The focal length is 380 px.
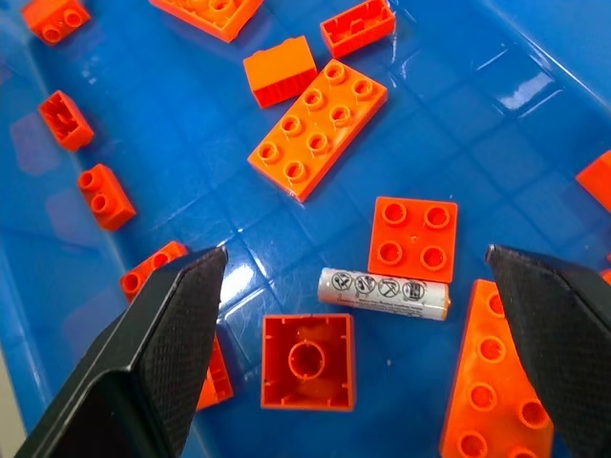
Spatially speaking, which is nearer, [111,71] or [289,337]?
[289,337]

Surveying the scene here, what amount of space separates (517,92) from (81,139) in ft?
0.689

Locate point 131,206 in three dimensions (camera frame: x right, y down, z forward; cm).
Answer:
(-8.1, -1.1, 18.1)

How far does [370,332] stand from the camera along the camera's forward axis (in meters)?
0.143

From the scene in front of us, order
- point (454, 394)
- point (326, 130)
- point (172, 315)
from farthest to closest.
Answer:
point (326, 130) > point (454, 394) > point (172, 315)

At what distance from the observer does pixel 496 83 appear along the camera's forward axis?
164 mm

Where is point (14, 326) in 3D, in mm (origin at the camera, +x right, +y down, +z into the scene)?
(-89, 31, 116)

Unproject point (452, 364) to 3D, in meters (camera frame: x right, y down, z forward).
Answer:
(0.055, 0.049, 0.134)

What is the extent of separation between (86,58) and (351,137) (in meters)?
0.165

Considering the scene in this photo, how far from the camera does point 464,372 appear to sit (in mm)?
125

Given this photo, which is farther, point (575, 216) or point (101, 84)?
point (101, 84)

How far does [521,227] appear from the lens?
0.474 feet

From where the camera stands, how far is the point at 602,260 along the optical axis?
0.135 m

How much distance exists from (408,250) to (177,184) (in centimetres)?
11.1

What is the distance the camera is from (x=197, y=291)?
0.082 metres

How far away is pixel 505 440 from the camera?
0.115 m

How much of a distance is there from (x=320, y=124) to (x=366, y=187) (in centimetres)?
3.5

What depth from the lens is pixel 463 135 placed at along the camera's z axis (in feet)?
0.525

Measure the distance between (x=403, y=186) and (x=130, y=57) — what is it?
6.61 inches

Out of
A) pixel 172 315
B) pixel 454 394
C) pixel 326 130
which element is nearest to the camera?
pixel 172 315

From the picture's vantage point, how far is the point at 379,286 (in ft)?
0.448

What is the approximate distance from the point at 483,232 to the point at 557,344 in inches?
3.07
